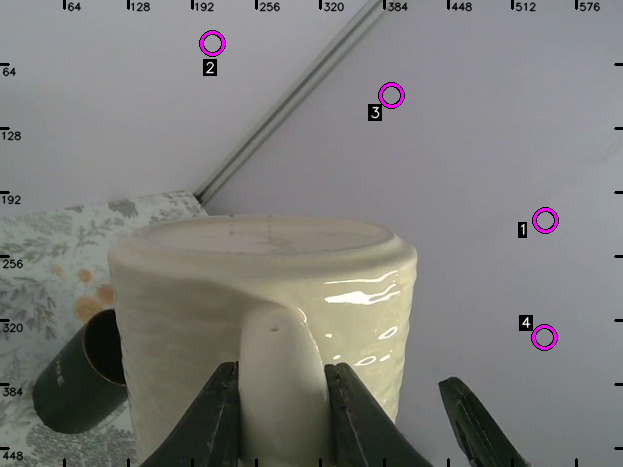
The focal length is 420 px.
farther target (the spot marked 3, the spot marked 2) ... the spot marked 3
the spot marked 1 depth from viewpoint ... 723 millimetres
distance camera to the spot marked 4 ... 756 millimetres
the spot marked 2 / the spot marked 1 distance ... 588 millimetres
